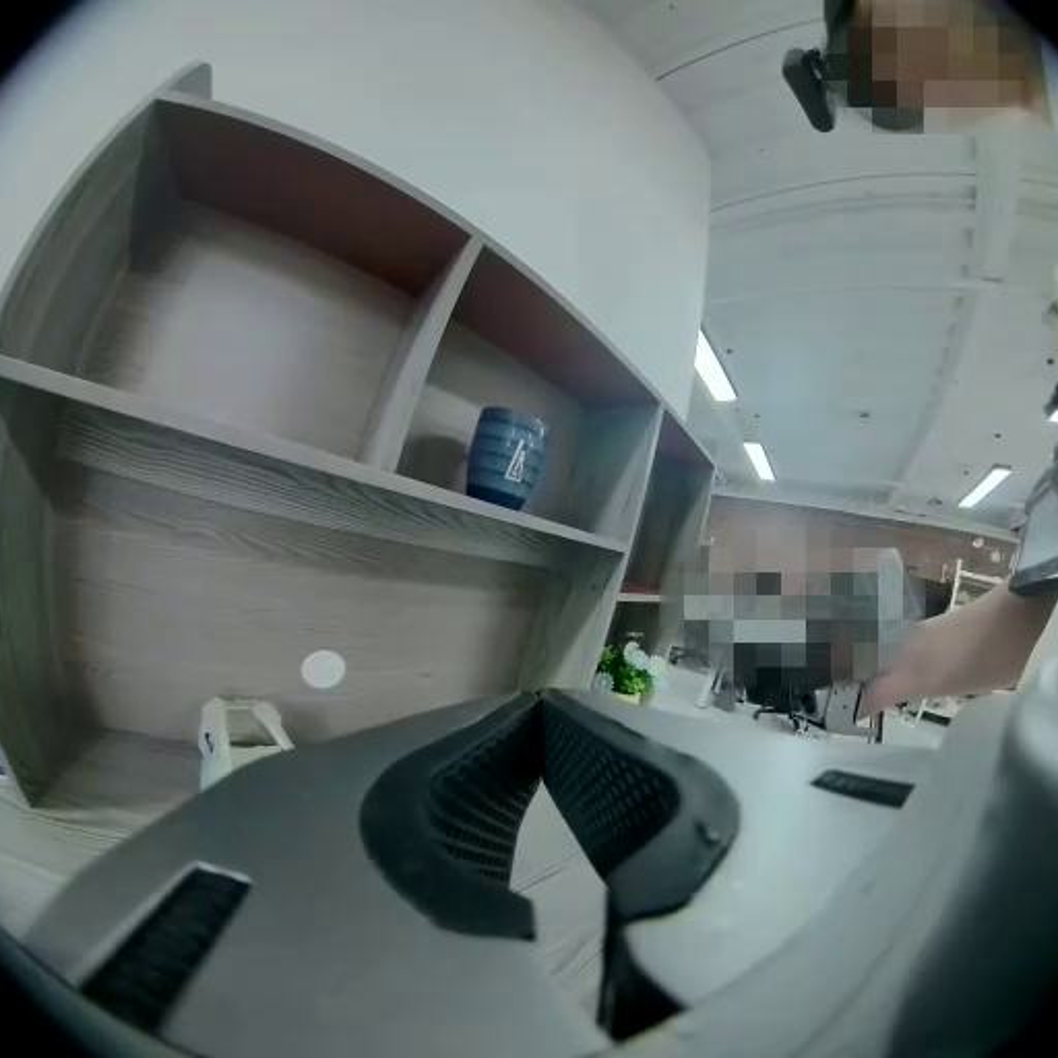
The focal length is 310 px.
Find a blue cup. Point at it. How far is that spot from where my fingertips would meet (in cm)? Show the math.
Where the fingertips would meet: at (569, 670), depth ≈ 11.0 cm
Blue cup: at (505, 457), depth ≈ 29.5 cm
Ahead = object depth - fingertip depth = 29.5 - 11.0 = 18.5 cm
Right of the fingertips ≈ -4.9 cm
Down from the fingertips ≈ -12.1 cm
Straight-line distance = √(ahead² + right² + down²) = √(18.5² + (-4.9)² + (-12.1)²) = 22.6 cm
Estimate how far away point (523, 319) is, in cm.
30.1
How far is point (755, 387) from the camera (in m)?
2.631
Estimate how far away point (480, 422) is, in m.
0.308
